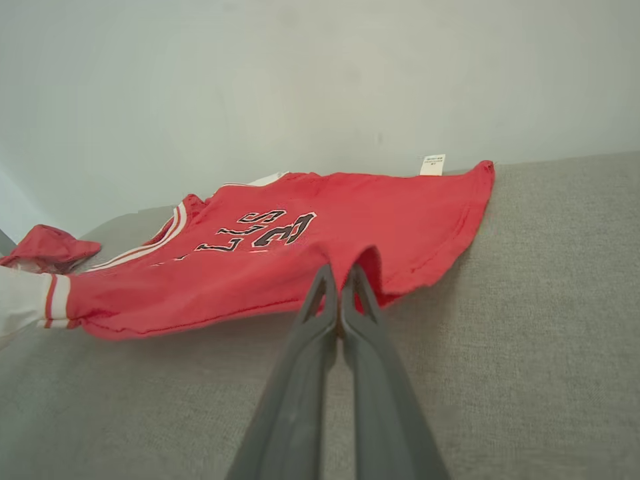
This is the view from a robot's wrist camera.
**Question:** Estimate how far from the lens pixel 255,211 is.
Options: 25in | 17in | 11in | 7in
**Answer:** 17in

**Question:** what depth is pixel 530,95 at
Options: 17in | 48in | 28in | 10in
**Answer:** 17in

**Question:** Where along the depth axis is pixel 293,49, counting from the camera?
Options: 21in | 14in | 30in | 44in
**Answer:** 21in

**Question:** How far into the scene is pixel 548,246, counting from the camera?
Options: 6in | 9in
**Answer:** 9in

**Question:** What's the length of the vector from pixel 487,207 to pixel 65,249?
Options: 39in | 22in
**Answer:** 22in

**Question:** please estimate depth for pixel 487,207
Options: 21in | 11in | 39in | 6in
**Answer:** 11in

